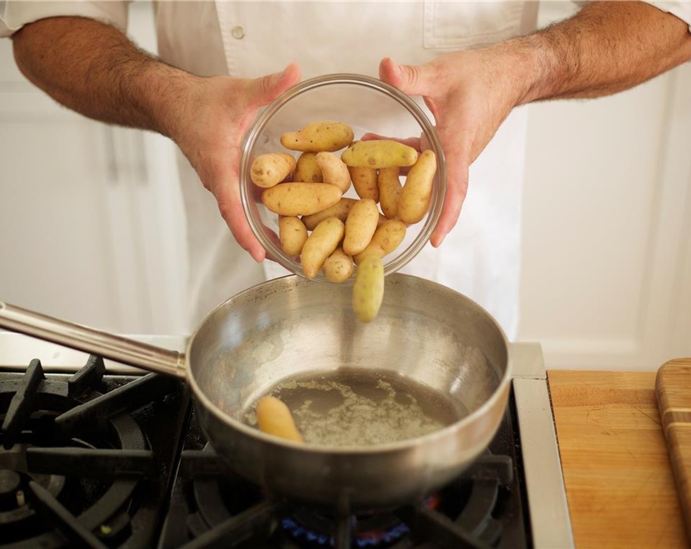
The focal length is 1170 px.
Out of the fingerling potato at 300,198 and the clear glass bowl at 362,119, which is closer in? The fingerling potato.
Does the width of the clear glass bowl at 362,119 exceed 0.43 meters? No.
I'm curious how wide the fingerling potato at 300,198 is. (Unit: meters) 0.029 meters.
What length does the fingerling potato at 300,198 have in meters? 0.070 meters.
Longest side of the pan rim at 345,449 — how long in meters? 0.215 meters.
